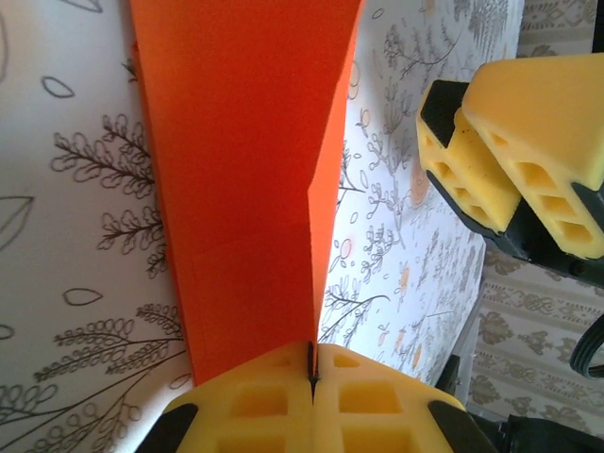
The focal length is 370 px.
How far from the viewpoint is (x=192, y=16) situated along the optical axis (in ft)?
0.240

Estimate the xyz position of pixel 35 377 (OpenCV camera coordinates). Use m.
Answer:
(-0.048, 0.027, 0.065)

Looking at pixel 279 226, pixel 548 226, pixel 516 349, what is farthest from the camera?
pixel 516 349

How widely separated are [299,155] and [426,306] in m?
0.249

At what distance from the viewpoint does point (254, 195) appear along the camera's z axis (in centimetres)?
8.9

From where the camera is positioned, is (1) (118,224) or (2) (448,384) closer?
(1) (118,224)

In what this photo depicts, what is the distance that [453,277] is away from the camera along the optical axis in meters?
0.381

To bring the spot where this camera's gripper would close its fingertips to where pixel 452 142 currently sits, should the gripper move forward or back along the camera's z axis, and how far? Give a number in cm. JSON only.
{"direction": "forward", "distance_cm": 3.3}

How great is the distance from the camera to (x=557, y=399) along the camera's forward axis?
0.607 metres

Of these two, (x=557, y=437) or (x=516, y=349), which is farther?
(x=516, y=349)

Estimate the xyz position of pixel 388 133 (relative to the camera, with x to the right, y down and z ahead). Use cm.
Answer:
(3.9, -4.4, 17.3)

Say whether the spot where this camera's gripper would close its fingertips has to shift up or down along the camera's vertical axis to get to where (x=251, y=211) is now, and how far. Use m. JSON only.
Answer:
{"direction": "up", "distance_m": 0.038}

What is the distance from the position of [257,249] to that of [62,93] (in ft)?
0.169

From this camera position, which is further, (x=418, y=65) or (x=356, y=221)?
(x=418, y=65)

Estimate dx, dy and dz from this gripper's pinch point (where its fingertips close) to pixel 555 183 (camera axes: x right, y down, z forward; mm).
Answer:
(65, -46, 4)

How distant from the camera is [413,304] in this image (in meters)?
0.267

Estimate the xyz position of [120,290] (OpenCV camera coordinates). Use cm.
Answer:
(-3.8, 1.3, 7.5)

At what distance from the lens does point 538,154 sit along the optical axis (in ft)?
0.303

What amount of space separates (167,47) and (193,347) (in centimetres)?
6.9

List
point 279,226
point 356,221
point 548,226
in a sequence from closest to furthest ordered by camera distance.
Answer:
point 279,226, point 548,226, point 356,221

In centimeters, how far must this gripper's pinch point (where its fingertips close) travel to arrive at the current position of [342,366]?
1.8

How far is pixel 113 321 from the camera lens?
0.075m

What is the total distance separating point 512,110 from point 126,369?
11.3 centimetres

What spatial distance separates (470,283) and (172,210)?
48.1 cm

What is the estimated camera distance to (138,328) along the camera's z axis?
0.263 feet

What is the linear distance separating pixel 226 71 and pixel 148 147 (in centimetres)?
2.3

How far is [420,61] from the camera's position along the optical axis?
19.2 centimetres
